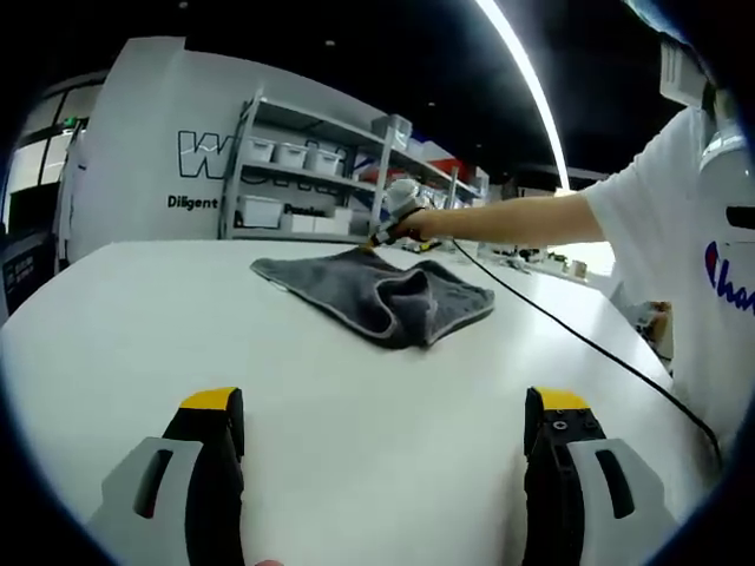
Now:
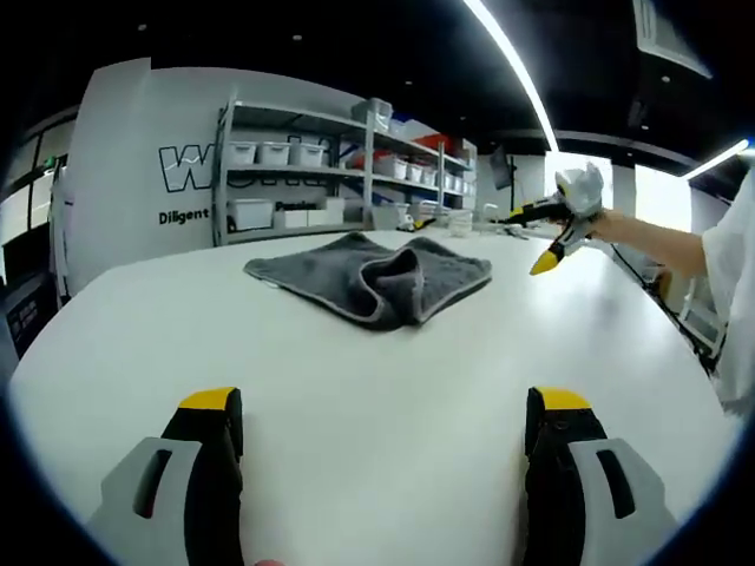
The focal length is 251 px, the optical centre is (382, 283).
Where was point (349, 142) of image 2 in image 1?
[365, 154]
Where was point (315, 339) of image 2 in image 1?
[325, 347]
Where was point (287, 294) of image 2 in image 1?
[295, 298]
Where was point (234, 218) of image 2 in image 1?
[242, 214]
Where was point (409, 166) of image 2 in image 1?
[421, 187]
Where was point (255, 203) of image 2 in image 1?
[265, 202]
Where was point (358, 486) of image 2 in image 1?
[370, 495]
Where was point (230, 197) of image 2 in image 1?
[241, 192]
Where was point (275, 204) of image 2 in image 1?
[284, 206]
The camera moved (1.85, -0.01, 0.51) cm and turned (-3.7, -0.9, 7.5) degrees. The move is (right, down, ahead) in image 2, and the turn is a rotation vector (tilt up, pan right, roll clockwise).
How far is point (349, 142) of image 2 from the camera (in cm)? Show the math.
In image 1: (365, 154)
Lens distortion: too large to triangulate
Depth by eye: about 294.5 cm
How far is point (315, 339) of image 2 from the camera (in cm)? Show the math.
In image 1: (325, 347)
Lens distortion: small
With the camera's turn undone = (325, 347) rotated by (3.7, 0.9, -7.5) degrees = (338, 336)
Parallax in x = 338 - 315 = 23 px
Pixels from centre = 338 - 382 = -44 px
Depth = (focal length * move right - pixels from centre * move ahead) / parallax = (251 * 1.85 - (-44) * 0.51) / 23 = (464.35 - (-22.44)) / 23 = 486.79 / 23 = 21.2 cm
